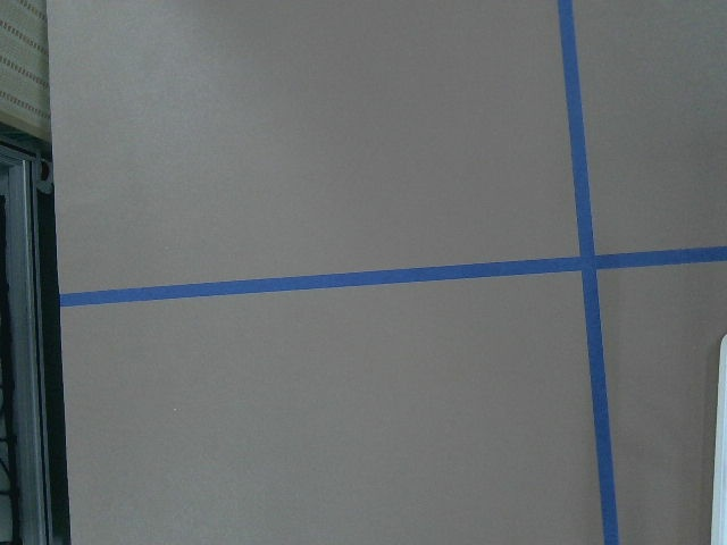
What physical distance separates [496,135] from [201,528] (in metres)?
0.361

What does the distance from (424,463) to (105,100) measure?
368 mm

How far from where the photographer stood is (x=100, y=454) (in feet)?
1.322

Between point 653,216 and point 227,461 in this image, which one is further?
point 227,461

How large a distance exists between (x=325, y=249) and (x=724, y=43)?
313 millimetres

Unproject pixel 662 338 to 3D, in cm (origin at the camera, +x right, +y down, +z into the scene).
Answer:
(20.5, 4.4, 36.2)

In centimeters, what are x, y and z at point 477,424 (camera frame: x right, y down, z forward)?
(8.0, 10.5, 37.4)

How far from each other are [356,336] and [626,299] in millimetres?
191

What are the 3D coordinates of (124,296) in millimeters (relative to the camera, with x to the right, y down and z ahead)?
(-184, 16, 405)

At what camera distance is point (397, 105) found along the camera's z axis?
388 millimetres

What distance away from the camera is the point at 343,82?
1.290ft

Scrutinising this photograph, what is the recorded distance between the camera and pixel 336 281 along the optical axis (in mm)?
389

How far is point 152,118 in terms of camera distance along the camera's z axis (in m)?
0.409

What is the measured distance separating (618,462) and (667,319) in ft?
0.341

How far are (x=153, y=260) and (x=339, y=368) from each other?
164mm

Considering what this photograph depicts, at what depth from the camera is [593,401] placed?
36.6cm

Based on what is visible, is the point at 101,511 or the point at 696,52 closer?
the point at 696,52

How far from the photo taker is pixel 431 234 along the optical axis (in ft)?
1.254

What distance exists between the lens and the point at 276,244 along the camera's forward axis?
39.4 centimetres

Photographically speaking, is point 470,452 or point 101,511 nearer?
point 470,452

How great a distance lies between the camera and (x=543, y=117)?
1.235 feet
